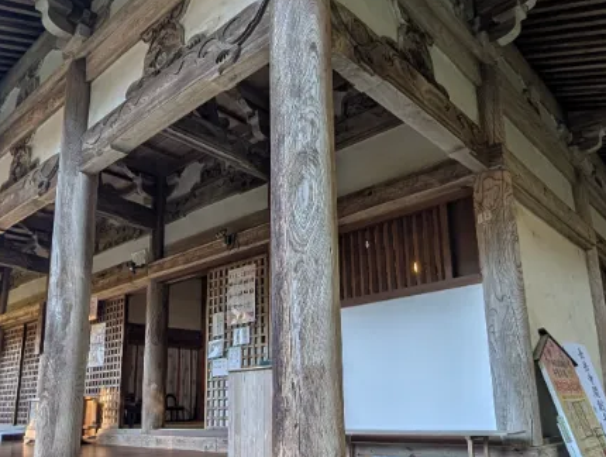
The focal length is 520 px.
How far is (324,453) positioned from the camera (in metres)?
1.75

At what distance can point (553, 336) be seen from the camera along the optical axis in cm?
415

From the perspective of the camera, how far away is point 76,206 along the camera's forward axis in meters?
3.45

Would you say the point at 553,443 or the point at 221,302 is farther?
the point at 221,302

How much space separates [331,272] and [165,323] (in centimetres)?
448

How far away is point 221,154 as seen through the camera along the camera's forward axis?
4.77 metres

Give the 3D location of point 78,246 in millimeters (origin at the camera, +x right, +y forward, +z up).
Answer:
(-1468, 3350, -122)

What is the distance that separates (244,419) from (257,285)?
169cm

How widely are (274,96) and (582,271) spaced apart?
431 cm

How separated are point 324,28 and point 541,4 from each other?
2651 mm

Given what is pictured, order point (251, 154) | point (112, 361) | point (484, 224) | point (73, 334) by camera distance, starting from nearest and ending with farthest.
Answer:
point (73, 334) < point (484, 224) < point (251, 154) < point (112, 361)

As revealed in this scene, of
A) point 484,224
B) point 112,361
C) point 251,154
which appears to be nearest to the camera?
point 484,224

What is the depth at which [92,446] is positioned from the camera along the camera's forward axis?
6.08 metres

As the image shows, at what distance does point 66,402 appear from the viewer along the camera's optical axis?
121 inches

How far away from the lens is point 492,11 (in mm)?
4031

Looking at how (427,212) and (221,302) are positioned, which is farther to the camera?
(221,302)

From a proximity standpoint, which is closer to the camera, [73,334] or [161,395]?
[73,334]

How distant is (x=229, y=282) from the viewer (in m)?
5.74

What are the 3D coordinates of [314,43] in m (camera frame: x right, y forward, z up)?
(0.04, 2.22, 0.75)

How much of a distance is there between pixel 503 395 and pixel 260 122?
3135mm

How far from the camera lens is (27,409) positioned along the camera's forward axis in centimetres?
812

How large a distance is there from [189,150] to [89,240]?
2.86 metres

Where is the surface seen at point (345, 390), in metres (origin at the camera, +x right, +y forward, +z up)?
(0.36, 4.41, -1.40)
